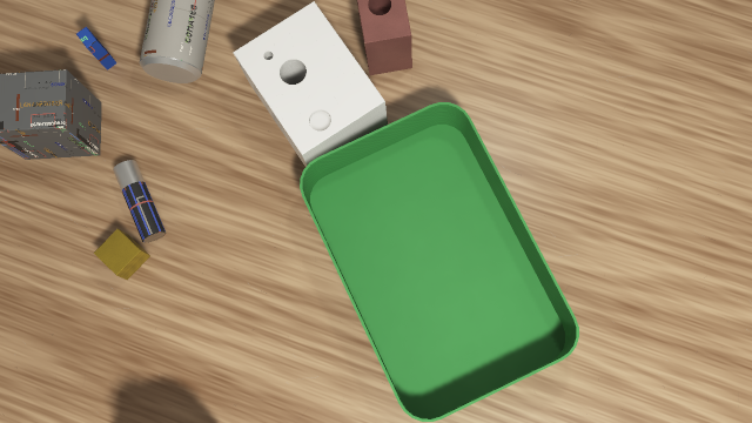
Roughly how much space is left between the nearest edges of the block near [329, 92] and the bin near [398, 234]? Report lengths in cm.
Approximately 0.4 cm.
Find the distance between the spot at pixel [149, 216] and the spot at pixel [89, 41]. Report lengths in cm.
Approximately 15.7 cm.
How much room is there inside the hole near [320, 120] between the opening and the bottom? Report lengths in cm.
Approximately 0.5 cm.
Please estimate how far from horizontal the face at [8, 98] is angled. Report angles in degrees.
Approximately 0 degrees.
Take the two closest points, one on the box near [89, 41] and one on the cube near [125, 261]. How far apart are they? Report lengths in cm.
Approximately 15.4 cm.
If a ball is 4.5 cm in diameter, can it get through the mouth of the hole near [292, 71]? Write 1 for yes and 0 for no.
0
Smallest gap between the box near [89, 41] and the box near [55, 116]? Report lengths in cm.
Approximately 3.1 cm.
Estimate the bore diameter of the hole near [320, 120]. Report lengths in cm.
Approximately 1.8 cm.
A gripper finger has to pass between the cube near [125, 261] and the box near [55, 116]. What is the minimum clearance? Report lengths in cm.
Approximately 7.7 cm.
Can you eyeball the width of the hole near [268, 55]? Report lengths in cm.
Approximately 0.8 cm.
